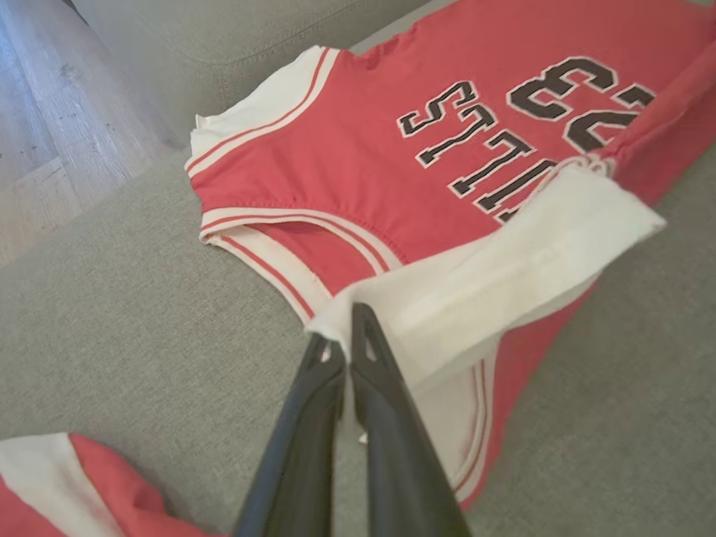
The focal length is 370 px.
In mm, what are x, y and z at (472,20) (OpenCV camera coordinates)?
(98, -212, 317)

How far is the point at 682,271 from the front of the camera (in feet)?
0.619

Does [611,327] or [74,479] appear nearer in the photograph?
[74,479]

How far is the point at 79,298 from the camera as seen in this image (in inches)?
8.85

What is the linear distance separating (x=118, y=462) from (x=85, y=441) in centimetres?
2.5

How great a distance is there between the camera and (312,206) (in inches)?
9.05

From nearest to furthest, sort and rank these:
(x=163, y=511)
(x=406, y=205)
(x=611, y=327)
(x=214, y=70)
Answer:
(x=163, y=511)
(x=611, y=327)
(x=406, y=205)
(x=214, y=70)

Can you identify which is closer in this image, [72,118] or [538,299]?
[538,299]

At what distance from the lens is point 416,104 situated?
0.877 ft

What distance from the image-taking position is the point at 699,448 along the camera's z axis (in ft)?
0.508

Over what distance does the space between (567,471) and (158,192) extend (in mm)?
302

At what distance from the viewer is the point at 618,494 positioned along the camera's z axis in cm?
14.9

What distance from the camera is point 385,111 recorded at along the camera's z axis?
0.879 feet

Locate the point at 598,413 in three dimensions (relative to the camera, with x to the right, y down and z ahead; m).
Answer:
(0.109, 0.066, 0.162)

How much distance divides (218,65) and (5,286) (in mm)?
315

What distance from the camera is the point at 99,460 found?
156 mm

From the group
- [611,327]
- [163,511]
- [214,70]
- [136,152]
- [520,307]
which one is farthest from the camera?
[136,152]

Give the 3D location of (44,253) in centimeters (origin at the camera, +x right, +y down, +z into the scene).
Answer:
(-23.3, -1.1, 25.9)

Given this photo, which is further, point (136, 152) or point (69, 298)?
point (136, 152)

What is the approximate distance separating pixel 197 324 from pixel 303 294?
6.3 cm

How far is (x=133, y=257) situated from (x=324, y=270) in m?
0.134

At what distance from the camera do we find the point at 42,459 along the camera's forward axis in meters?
0.157

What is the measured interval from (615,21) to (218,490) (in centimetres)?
42.1
